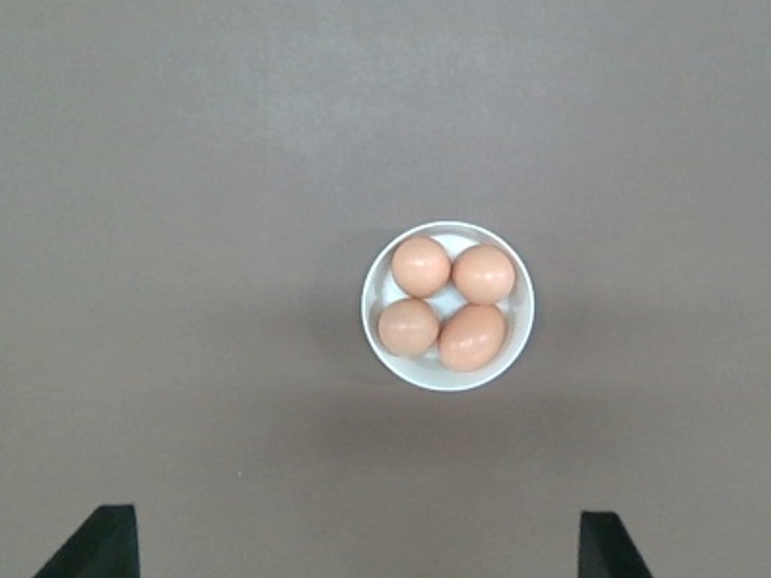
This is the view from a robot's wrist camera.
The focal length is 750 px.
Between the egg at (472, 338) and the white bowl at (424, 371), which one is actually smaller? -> the egg
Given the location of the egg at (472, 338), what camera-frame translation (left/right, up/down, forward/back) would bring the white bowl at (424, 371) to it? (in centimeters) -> right 3.3 cm / up 2.5 cm / back 1.4 cm
